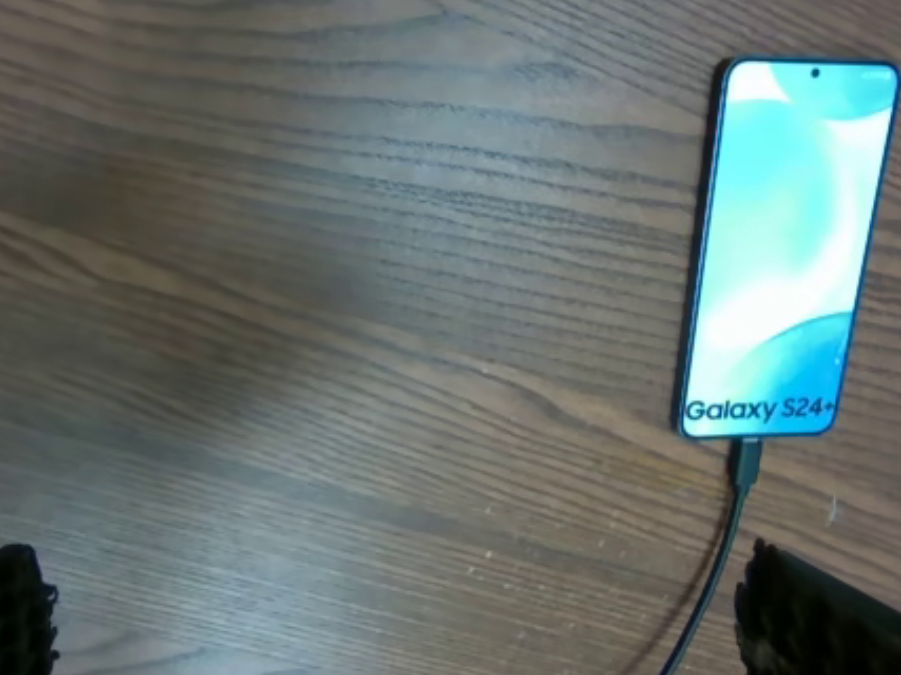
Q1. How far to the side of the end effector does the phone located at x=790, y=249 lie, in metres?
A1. 0.172 meters right

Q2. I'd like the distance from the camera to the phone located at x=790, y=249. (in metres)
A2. 0.283 meters

